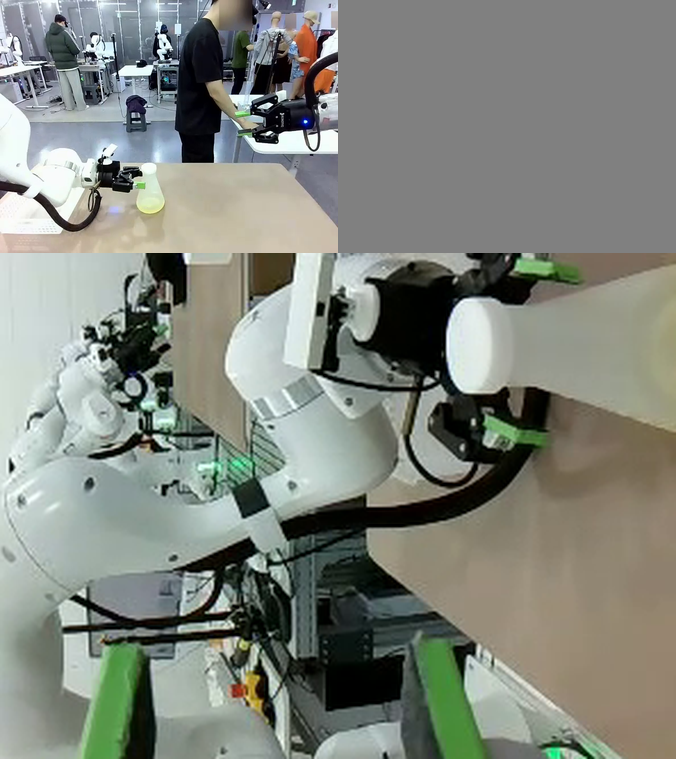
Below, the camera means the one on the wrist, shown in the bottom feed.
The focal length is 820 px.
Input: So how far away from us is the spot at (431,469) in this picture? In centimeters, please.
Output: It's roughly 80.5 centimeters from the lens.
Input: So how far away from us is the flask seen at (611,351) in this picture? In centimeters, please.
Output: Around 42.9 centimeters.
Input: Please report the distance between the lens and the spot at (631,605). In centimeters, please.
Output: Close to 57.7 centimeters.
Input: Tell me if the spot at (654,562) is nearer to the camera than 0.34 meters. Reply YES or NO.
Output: NO
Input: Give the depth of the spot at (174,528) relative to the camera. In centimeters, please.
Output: About 67.7 centimeters.
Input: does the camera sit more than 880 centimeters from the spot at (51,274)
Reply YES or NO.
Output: NO
